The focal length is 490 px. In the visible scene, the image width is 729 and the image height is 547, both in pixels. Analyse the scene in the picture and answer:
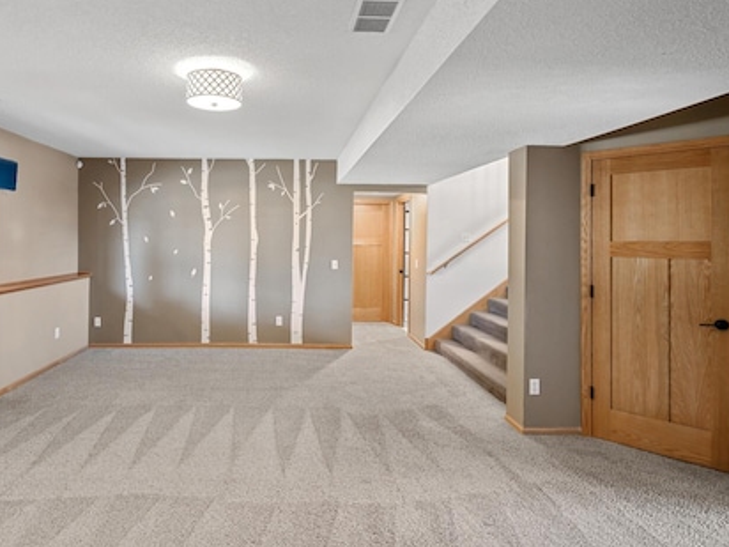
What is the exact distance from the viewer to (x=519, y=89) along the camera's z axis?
2.29 meters

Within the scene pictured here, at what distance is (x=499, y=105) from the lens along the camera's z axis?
2556 mm

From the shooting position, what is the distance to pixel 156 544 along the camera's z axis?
86.2 inches

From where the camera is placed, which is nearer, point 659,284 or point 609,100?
point 609,100

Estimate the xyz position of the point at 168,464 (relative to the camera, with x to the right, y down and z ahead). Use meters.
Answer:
(-1.20, 1.15, 2.93)

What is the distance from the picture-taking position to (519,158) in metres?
3.86

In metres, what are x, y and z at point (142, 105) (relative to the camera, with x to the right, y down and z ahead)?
(-1.62, -1.22, 3.29)

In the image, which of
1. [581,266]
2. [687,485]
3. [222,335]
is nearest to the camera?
[687,485]

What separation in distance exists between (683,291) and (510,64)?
2308 millimetres

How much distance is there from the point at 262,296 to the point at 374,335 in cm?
190

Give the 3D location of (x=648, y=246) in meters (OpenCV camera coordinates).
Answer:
(1.86, -0.20, 3.60)

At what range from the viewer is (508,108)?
2631 mm

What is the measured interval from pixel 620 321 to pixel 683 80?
1.93 meters

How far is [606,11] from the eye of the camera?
1531mm

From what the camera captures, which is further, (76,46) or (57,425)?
(57,425)

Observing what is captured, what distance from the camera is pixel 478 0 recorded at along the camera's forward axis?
154cm

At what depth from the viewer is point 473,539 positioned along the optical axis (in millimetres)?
2473

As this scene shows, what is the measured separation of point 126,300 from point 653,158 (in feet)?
18.1

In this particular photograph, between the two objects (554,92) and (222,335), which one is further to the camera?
(222,335)

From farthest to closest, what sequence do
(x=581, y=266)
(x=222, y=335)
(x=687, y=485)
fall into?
(x=222, y=335) > (x=581, y=266) > (x=687, y=485)

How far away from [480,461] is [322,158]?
3881mm

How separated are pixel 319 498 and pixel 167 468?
3.11ft

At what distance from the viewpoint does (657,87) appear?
2.33 metres
